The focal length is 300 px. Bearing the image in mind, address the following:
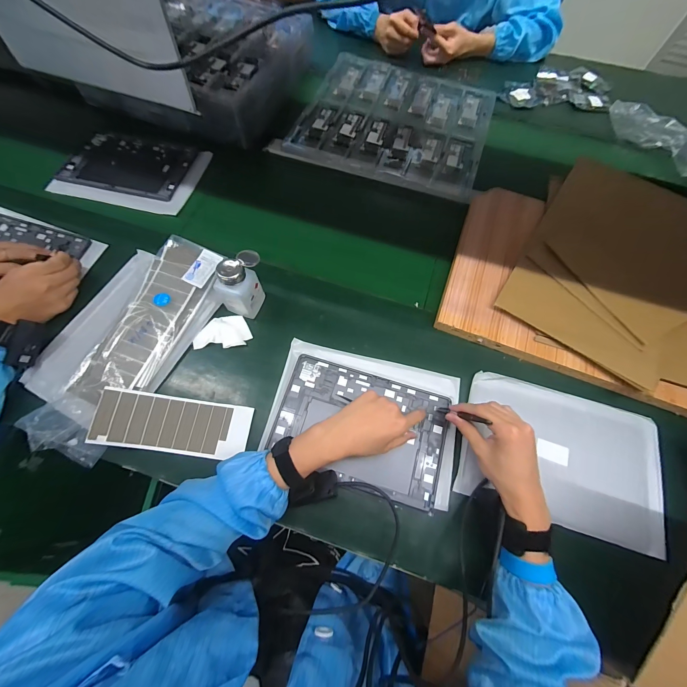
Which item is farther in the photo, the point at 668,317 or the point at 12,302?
the point at 668,317

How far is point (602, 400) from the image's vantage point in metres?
0.50

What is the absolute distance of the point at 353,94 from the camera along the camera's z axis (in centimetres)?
78.5

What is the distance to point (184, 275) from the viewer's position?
0.52 meters

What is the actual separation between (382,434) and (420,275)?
0.34 meters

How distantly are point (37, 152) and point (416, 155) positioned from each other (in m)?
1.28

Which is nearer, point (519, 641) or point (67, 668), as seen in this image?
point (67, 668)

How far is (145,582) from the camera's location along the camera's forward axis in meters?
0.29

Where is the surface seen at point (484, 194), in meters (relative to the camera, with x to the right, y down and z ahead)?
(0.303, -0.319, 0.647)

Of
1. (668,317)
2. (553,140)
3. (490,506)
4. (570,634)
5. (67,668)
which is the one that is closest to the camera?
(67,668)

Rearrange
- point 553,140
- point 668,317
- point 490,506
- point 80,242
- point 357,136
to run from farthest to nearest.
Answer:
point 553,140 → point 357,136 → point 80,242 → point 668,317 → point 490,506

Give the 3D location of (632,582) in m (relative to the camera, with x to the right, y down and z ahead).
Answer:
(0.439, 0.363, 0.458)

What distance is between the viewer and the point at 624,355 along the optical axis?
48.0 cm

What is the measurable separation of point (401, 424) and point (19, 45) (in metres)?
1.04

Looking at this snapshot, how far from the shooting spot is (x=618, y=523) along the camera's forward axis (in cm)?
43.4

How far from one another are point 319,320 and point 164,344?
25.3 centimetres

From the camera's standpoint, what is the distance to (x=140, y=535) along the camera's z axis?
32.3 centimetres

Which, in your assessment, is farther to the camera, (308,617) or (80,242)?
(80,242)

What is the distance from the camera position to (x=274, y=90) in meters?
0.70

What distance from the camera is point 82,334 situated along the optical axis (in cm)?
49.5

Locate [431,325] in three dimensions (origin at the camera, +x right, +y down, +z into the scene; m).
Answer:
(0.157, -0.031, 0.538)

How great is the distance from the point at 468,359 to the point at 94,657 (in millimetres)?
532

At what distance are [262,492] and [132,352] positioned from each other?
0.987 ft
